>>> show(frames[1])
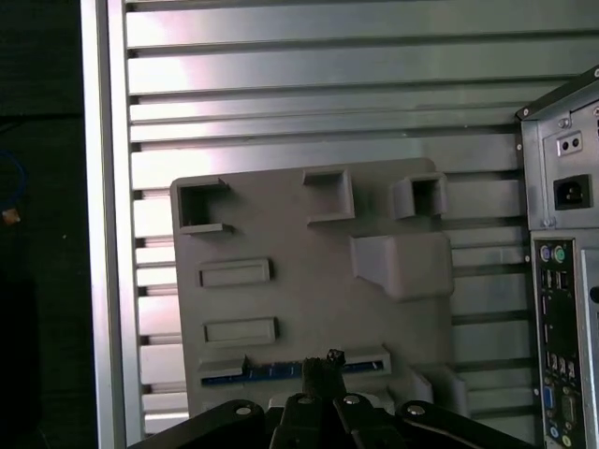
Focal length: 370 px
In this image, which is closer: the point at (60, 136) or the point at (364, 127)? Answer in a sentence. Of the point at (60, 136) and the point at (364, 127), the lower depth value goes to the point at (364, 127).
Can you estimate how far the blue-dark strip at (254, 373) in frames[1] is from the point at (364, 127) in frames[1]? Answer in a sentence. The point at (364, 127) in frames[1] and the blue-dark strip at (254, 373) in frames[1] are 21.5 cm apart.
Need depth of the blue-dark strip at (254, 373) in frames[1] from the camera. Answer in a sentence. Seen from the camera, the blue-dark strip at (254, 373) in frames[1] lies at a depth of 27.7 cm.
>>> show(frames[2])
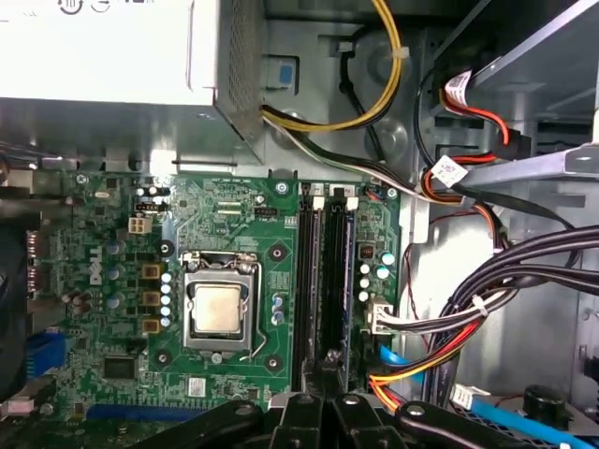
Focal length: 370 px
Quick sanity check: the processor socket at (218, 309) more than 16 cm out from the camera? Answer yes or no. Yes.
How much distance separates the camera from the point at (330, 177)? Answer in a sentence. The distance from the camera to the point at (330, 177) is 25.4 cm.
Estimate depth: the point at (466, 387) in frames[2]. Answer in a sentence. The z-distance from the camera to the point at (466, 387) in frames[2] is 21.9 cm.
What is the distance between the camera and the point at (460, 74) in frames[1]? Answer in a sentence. The point at (460, 74) in frames[1] has a depth from the camera of 31.3 cm.
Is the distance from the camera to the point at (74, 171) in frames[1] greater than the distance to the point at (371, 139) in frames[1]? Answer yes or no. Yes.
